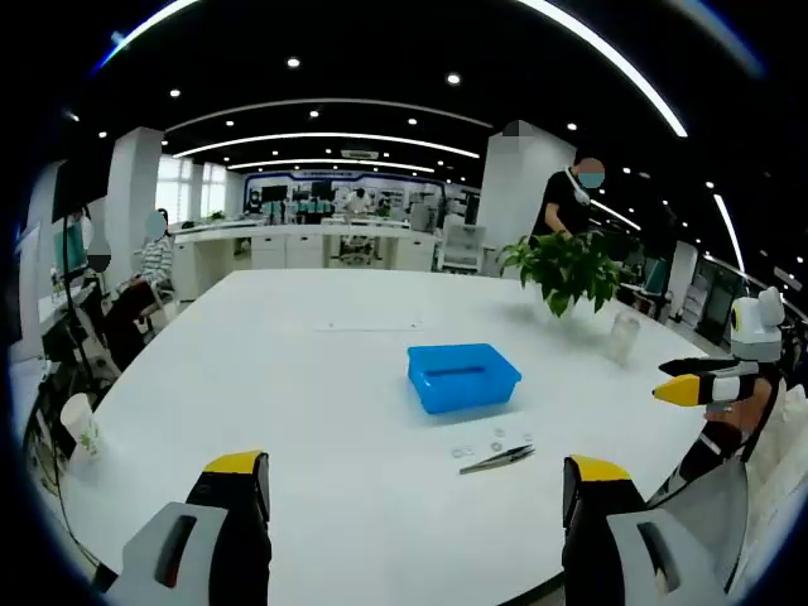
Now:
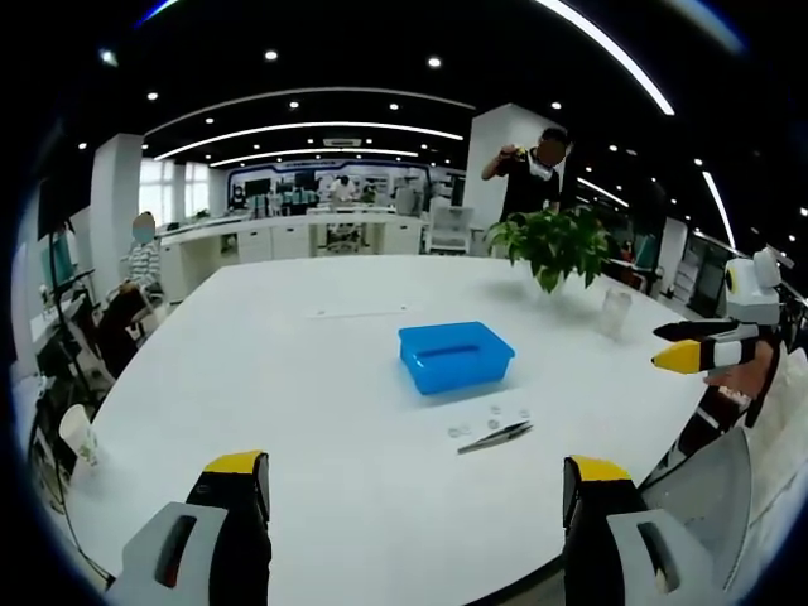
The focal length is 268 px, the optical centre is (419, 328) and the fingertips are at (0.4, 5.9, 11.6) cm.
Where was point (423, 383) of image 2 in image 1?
[429, 402]
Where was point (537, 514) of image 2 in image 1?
[535, 536]
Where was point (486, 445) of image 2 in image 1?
[488, 466]
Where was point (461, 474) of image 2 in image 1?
[463, 494]
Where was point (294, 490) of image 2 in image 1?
[295, 497]
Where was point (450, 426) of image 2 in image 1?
[453, 446]
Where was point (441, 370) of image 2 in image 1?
[447, 390]
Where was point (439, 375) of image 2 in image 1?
[446, 395]
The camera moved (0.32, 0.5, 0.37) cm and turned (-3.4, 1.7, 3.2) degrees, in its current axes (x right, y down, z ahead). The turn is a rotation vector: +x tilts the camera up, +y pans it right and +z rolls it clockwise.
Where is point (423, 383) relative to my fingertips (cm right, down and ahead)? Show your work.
Match in image 1: (429, 402)
Lens distortion: small
Without the rotation = (429, 402) rotated by (3.4, -1.7, -3.2) degrees = (425, 385)
Shift in x = 425 - 423 = 2 px, too small to triangulate
Depth ~ 37.5 cm
Right of the camera = (x - centre x) * depth / focal length = (423 - 419) * 37.5 / 268 = 0.6 cm
Down from the camera = (y - centre y) * depth / focal length = (383 - 328) * 37.5 / 268 = 7.7 cm
Offset = (right, down, depth) - fingertips = (0.6, 7.7, 37.5) - (0.4, 5.9, 11.6) = (0.2, 1.8, 25.9) cm
Between the fingers? no
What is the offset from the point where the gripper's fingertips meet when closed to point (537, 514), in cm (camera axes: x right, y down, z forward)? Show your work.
Match in image 1: (535, 536)
Lens distortion: too large to triangulate
Depth ~ 21.7 cm
Right of the camera ~ 12.7 cm
Down from the camera ~ 20.2 cm
Offset = (right, down, depth) - fingertips = (12.7, 20.2, 21.7) - (0.4, 5.9, 11.6) = (12.3, 14.3, 10.1) cm
Between the fingers? no
